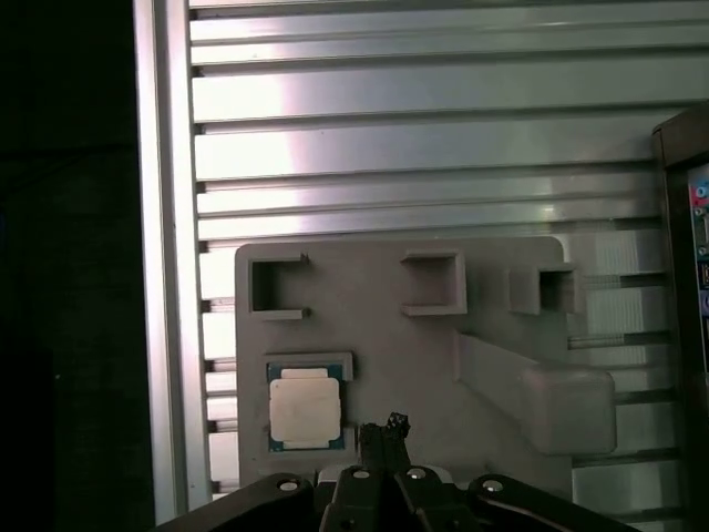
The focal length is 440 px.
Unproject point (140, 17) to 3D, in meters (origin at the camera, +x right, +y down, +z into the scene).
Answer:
(-0.145, -0.173, 0.295)

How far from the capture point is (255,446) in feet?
0.93

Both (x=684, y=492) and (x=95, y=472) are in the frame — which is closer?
(x=684, y=492)

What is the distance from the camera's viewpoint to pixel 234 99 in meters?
0.30

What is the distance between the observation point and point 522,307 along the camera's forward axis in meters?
0.27

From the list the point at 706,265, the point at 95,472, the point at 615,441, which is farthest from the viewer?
the point at 95,472

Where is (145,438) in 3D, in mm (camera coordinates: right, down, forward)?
(-527, 423, 1107)

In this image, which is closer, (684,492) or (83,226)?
(684,492)

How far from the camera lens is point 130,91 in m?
1.12

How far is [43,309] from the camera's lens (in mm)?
1117

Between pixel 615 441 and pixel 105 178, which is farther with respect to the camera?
pixel 105 178

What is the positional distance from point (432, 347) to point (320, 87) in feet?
0.62

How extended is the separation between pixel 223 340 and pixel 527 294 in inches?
7.67

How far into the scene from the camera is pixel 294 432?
0.885 ft

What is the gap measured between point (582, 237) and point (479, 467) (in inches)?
6.67

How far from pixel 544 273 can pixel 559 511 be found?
18.3 cm

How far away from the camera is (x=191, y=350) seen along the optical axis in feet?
0.95

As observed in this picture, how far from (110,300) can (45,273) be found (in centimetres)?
18.3

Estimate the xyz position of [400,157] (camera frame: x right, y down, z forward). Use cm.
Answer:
(3.2, -7.7, 29.7)

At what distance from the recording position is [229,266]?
293 mm

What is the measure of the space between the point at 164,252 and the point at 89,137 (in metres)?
1.05

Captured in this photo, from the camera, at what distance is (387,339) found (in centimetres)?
28.8

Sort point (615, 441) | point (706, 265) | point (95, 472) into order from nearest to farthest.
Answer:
point (615, 441) → point (706, 265) → point (95, 472)
